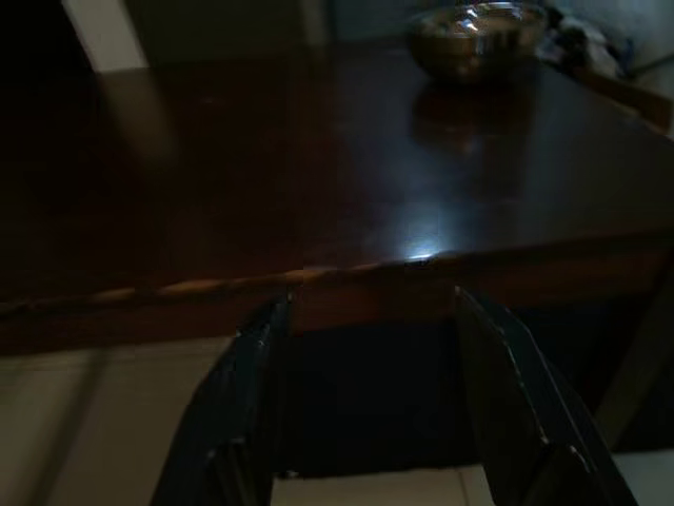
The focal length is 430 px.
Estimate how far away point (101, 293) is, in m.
0.294
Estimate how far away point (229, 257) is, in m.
0.309
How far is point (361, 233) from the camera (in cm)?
31.2
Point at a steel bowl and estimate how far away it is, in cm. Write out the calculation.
Position in the image: (474, 42)
Endpoints: (411, 50), (543, 34)
Span in pixels = √((543 − 411)² + (50 − 34)²) = 133 px
Real span ≈ 14.3 cm
Distance = focal length × real span / span in pixels = 430 × 14.3 / 133 = 46.2 cm
